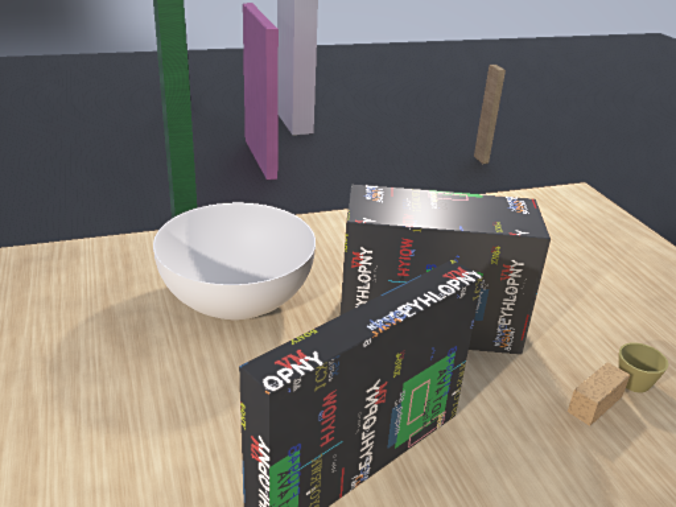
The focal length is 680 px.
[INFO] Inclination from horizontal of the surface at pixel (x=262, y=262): 43 deg
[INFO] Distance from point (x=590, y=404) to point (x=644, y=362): 0.109 meters
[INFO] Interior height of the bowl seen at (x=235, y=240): 0.079 meters
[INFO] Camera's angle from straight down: 58 deg
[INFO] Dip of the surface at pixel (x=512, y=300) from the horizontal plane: 90 deg
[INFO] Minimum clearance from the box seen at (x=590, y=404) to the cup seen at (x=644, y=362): 0.007 meters
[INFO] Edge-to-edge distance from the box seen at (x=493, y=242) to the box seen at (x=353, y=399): 0.076 meters
